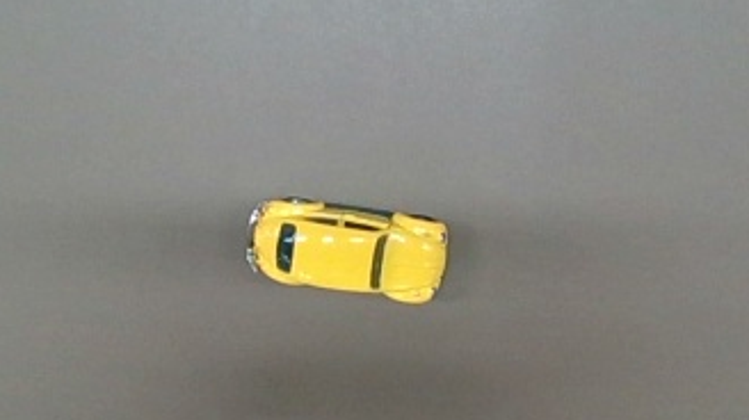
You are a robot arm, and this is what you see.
The longest visible dimension of the yellow beetle car is 4.2 inches.
The estimated width of the yellow beetle car is 1.7 inches.
